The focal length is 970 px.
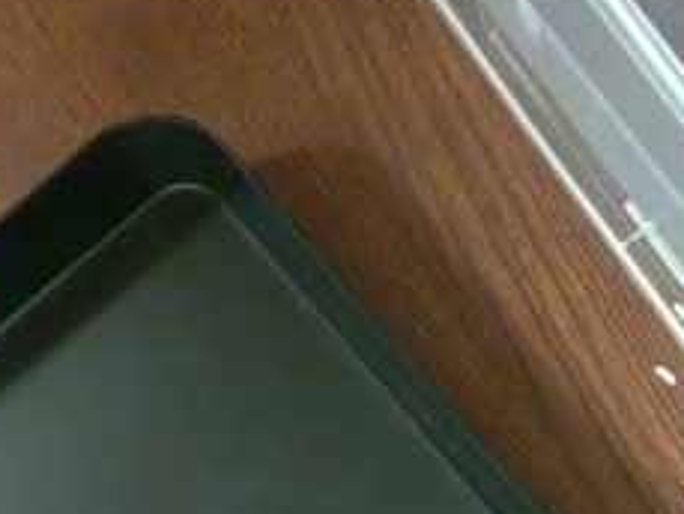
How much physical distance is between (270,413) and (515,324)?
80mm

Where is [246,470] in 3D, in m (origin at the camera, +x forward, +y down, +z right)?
(0.292, 0.065, -0.029)

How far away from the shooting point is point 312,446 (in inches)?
11.49

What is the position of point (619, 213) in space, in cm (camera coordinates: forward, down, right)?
(29.7, -1.3, 8.6)

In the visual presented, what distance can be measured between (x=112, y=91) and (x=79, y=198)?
0.146 ft

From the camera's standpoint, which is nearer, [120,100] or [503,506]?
[503,506]

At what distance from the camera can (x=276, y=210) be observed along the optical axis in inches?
10.84

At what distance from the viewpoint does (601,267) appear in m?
0.30

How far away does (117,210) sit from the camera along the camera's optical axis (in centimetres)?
30.2

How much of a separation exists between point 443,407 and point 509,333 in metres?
0.04

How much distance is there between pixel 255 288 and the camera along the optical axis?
0.986ft

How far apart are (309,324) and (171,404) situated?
4.9 centimetres

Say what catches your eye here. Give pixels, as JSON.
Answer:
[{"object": "clear box", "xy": [628, 85]}]

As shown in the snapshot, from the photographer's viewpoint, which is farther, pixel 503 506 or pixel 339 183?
pixel 339 183

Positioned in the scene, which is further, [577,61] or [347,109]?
[347,109]

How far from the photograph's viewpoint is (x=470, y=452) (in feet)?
0.92

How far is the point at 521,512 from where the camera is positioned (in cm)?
27.7

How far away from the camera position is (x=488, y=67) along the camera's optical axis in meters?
0.31
